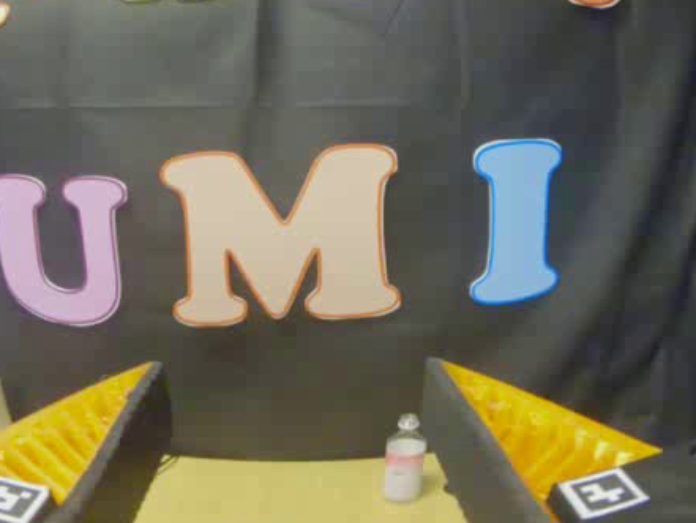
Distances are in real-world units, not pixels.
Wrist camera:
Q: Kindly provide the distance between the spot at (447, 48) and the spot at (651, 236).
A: I get 55.9 cm.
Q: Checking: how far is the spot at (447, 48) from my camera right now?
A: Around 78.9 cm.
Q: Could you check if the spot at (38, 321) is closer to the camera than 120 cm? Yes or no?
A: Yes.
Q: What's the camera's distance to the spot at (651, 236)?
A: 85.1 cm.
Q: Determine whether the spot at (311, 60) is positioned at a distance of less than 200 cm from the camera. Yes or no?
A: Yes.
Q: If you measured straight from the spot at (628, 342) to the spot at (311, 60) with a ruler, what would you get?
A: It comes to 83.8 cm.
